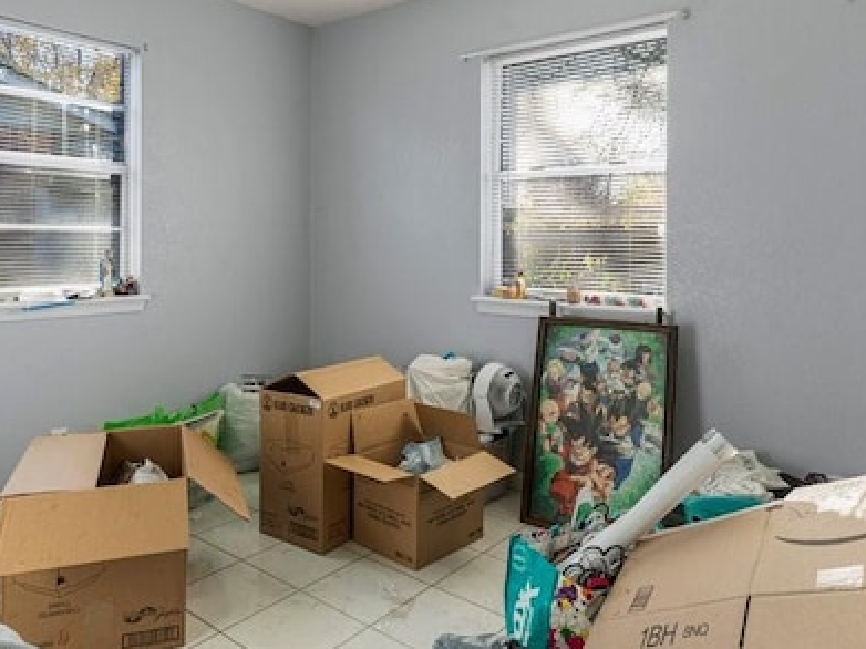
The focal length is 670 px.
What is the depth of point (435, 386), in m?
3.383
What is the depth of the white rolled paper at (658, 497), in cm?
144.2
